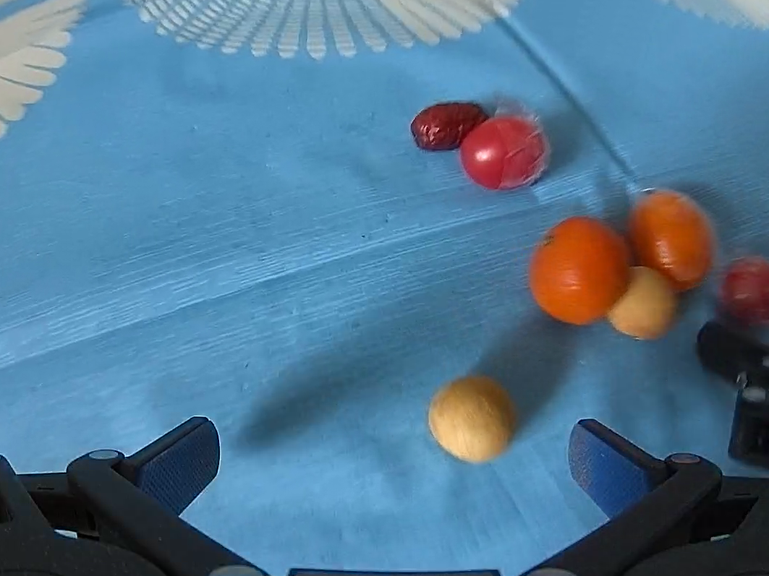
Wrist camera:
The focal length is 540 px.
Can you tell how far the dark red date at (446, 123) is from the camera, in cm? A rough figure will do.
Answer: 20 centimeters
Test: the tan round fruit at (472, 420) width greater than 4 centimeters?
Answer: no
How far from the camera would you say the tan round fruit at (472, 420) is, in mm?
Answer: 148 millimeters
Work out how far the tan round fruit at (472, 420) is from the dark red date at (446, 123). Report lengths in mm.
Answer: 117 millimeters
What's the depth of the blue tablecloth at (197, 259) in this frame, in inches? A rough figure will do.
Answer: 7 inches
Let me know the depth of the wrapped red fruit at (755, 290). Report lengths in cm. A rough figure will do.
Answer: 18 centimeters
